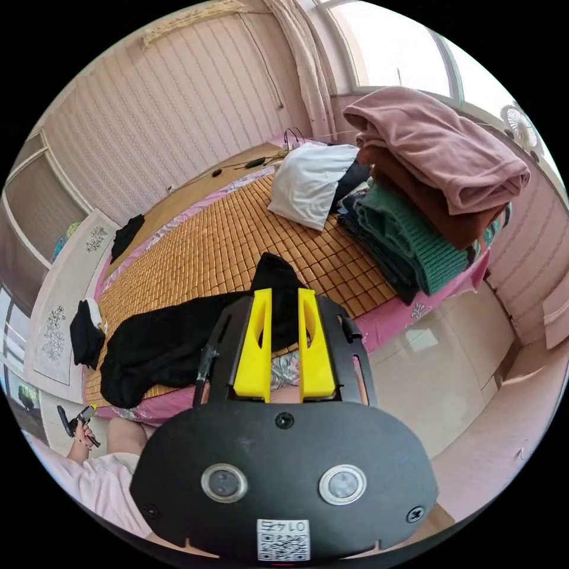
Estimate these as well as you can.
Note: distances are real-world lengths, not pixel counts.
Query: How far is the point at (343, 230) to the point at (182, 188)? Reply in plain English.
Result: The real-world distance between the point at (343, 230) and the point at (182, 188) is approximately 164.8cm.
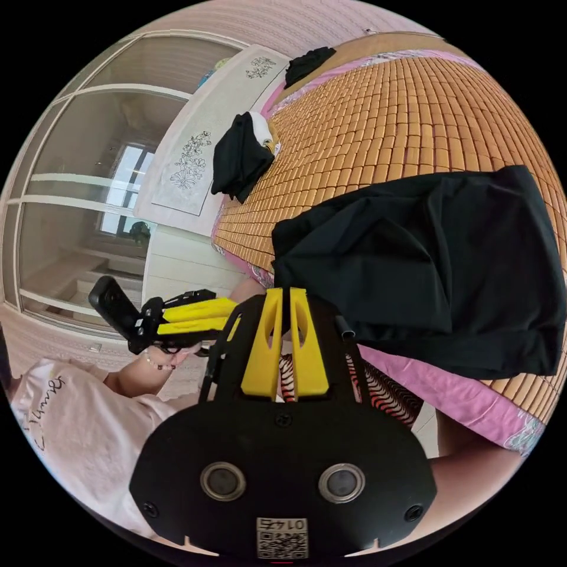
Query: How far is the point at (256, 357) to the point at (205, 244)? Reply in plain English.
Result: The real-world distance between the point at (256, 357) and the point at (205, 244) is approximately 123.1cm.
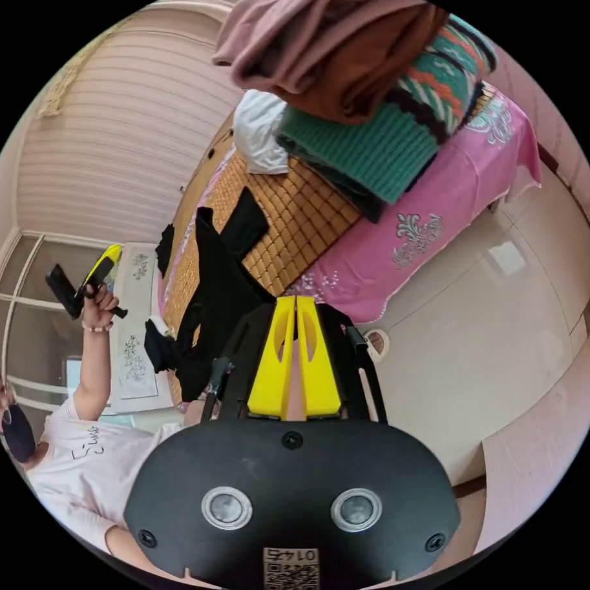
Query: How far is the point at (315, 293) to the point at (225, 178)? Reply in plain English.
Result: The real-world distance between the point at (315, 293) and the point at (225, 178) is approximately 75.2cm.
